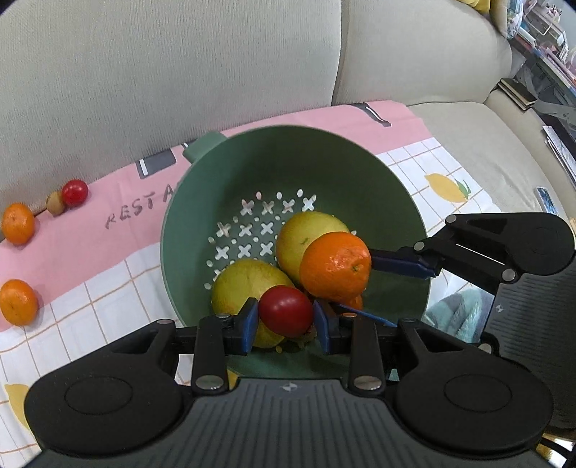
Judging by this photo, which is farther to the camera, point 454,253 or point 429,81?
point 429,81

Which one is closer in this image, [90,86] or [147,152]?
[90,86]

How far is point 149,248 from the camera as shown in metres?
0.21

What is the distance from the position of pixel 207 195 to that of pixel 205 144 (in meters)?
0.04

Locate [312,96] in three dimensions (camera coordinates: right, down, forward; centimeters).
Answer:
(2.9, -20.2, 34.1)

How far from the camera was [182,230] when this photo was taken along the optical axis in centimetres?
17.6

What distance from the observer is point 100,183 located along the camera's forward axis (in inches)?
9.39

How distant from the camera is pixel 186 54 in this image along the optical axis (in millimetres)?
212

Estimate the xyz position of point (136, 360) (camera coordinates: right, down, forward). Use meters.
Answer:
(-0.044, 0.034, 0.061)

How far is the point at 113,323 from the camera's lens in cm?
17.8

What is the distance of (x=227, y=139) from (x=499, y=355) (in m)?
0.20

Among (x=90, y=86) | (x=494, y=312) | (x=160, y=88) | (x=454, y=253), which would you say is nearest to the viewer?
(x=494, y=312)

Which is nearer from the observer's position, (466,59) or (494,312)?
(494,312)

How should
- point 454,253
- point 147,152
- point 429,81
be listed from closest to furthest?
1. point 454,253
2. point 147,152
3. point 429,81

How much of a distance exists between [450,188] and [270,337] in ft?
1.02

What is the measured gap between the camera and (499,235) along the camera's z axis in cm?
10.9

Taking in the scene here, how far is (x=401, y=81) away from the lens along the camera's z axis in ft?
1.30

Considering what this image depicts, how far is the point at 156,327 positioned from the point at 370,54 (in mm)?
435

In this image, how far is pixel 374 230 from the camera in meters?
0.24

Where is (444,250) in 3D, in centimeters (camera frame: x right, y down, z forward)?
(8.4, 0.6, 13.2)

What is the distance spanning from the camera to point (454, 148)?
0.40 m

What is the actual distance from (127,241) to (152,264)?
36mm

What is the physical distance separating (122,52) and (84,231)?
18.0cm
